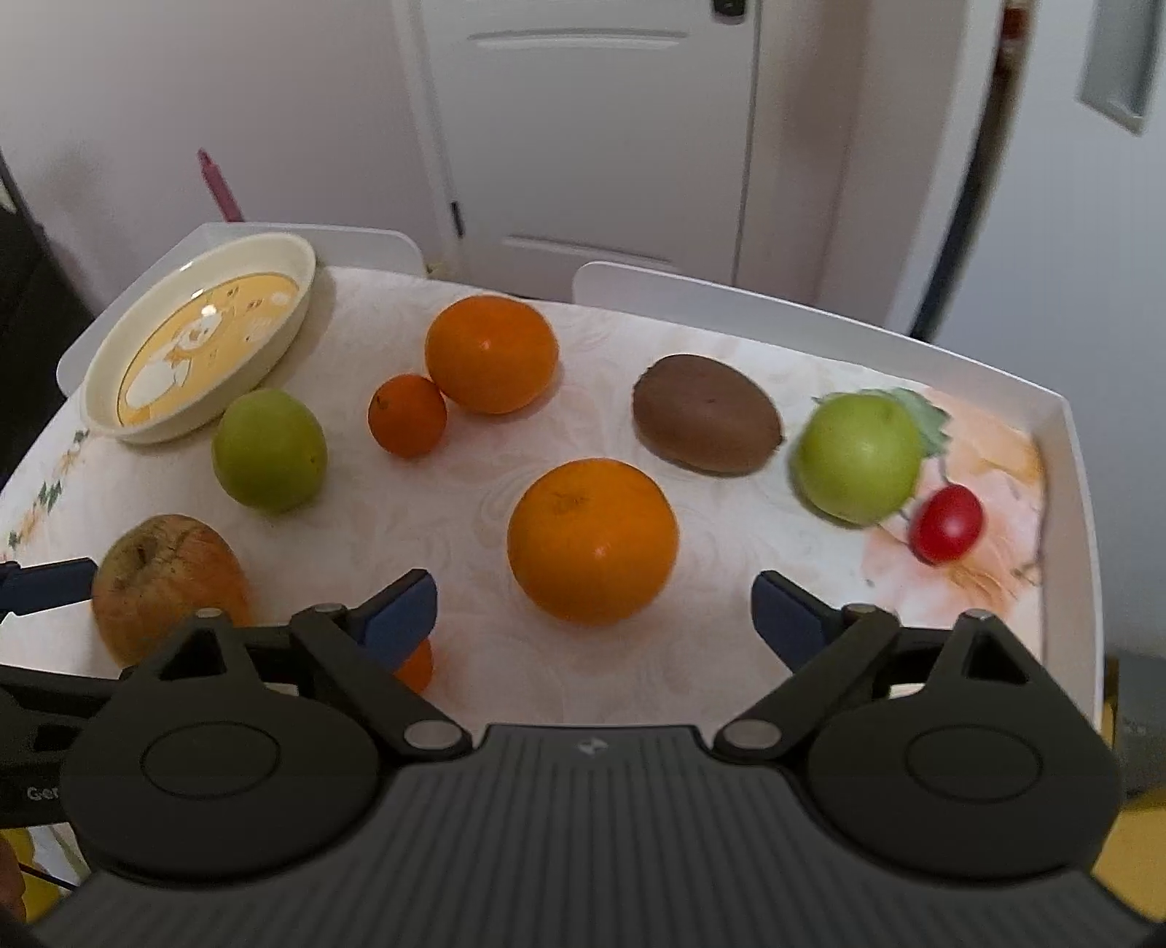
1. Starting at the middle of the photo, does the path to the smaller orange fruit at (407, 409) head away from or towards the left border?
Towards
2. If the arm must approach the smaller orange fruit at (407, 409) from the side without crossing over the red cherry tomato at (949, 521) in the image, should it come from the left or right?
Left
